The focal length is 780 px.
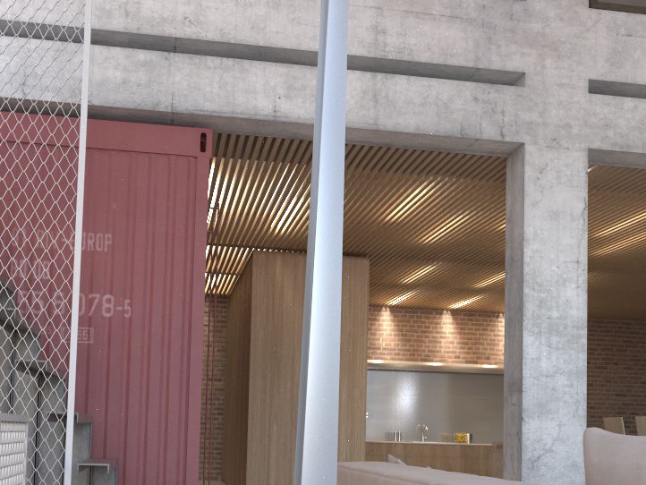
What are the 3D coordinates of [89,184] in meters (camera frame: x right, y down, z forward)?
(-1.69, -0.42, 5.79)

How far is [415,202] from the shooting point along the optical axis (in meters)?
7.99

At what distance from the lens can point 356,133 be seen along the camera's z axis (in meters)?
6.28

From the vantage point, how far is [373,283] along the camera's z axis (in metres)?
12.0

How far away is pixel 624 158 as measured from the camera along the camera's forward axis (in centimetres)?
675

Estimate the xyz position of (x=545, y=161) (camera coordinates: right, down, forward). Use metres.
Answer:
(1.72, -0.61, 6.43)

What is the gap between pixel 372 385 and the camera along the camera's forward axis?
525 inches

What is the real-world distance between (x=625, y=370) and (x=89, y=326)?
12.0 metres

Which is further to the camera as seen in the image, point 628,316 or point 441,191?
point 628,316

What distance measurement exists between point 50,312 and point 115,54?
192 centimetres

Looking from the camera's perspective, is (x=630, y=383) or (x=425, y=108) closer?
(x=425, y=108)

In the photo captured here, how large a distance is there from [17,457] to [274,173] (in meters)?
3.85

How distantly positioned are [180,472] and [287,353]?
13.8ft

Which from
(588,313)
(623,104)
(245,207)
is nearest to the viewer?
(623,104)

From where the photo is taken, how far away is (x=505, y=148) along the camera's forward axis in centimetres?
656

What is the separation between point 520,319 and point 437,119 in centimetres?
165

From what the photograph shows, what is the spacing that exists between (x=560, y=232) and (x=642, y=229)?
2985mm

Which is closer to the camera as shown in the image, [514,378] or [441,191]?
[514,378]

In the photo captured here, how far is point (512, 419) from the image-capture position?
19.9 feet

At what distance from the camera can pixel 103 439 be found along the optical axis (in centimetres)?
538

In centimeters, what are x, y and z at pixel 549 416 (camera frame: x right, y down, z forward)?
(174, 132, 596)

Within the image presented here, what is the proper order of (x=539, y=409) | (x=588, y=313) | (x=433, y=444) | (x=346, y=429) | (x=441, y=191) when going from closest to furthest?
(x=539, y=409) < (x=441, y=191) < (x=346, y=429) < (x=433, y=444) < (x=588, y=313)

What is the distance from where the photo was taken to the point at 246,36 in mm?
6157
